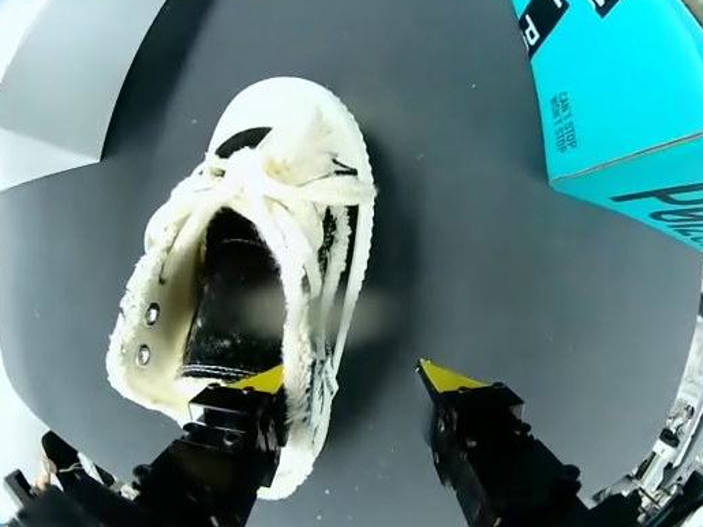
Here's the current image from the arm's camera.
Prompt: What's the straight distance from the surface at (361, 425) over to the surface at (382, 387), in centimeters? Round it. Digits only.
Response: 4

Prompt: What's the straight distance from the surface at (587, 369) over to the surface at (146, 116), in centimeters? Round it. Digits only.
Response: 45

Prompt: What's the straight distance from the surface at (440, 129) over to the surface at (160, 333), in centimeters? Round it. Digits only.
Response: 20

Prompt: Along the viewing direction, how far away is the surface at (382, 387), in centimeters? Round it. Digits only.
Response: 18

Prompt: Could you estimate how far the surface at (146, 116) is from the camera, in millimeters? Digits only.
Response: 175

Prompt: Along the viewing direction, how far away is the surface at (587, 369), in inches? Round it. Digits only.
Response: 7

